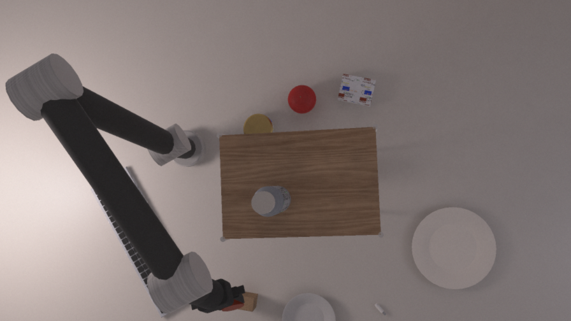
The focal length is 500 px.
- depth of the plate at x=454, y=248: 1.4m.
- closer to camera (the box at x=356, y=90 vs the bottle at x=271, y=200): The bottle.
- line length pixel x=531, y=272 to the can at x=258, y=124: 0.8m.
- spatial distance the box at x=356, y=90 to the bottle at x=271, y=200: 0.8m.
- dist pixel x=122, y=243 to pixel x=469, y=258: 1.0m.
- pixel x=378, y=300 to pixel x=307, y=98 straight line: 0.6m.
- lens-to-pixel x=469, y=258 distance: 1.4m.
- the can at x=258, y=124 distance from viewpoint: 1.4m.
